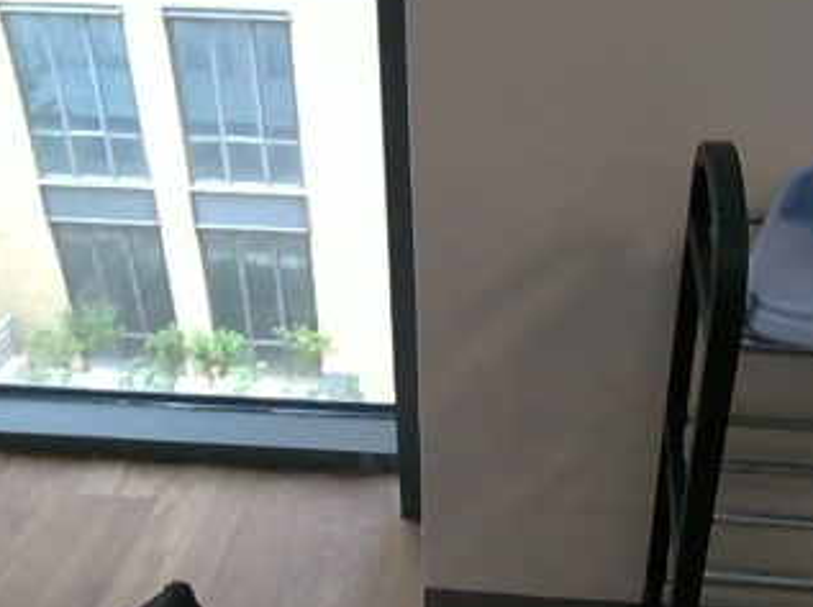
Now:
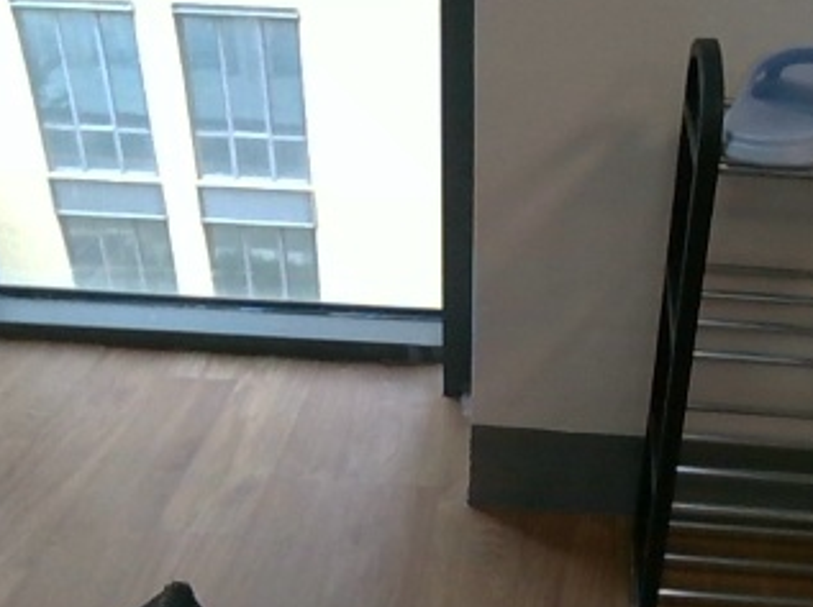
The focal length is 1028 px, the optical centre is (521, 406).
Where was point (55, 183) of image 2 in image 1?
[45, 189]
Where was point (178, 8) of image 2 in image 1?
[168, 12]
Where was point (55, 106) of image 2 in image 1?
[45, 111]
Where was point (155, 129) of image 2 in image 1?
[146, 134]
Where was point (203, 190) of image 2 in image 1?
[196, 196]
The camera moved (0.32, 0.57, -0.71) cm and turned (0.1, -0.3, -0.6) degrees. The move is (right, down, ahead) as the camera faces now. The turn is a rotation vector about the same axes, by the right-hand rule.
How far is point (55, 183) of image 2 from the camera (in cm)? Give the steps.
In image 1: (45, 189)
Lens distortion: small
With the camera's turn undone = (45, 189) rotated by (-0.1, 0.3, 0.6) degrees = (54, 186)
Shift in y = 186 − 183 = 3 px, too small to triangulate
Estimated depth ≈ 153.9 cm
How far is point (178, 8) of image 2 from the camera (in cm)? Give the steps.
In image 1: (168, 12)
Lens distortion: small
With the camera's turn undone = (168, 12) rotated by (-0.1, 0.3, 0.6) degrees = (178, 11)
Shift in y = 11 − 8 = 3 px, too small to triangulate
Estimated depth ≈ 137.4 cm
